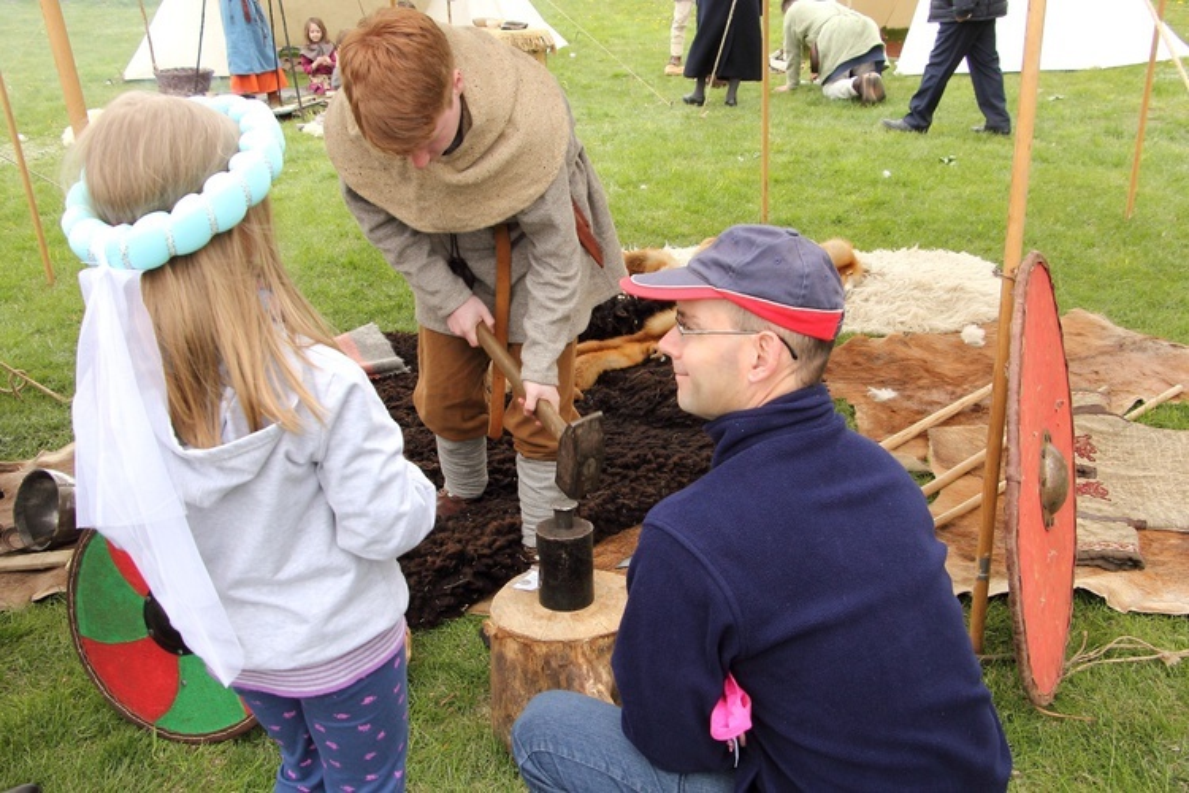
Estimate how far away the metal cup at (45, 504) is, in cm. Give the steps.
Endpoints: (45, 468), (45, 550)
Actual size ≈ 19.1 cm
Apparent size = 550 - 468 = 82 px
Focal length ≈ 1040 px
Depth = focal length * actual size / apparent size = 1040 * 19.1 / 82 = 242.2 cm
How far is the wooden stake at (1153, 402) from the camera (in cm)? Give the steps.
Endpoints: (1124, 419), (1183, 386)
Actual size ≈ 26.6 cm
Apparent size = sqrt((1183 - 1124)^2 + (419 - 386)^2) = 68 px
Depth = focal length * actual size / apparent size = 1040 * 26.6 / 68 = 406.8 cm
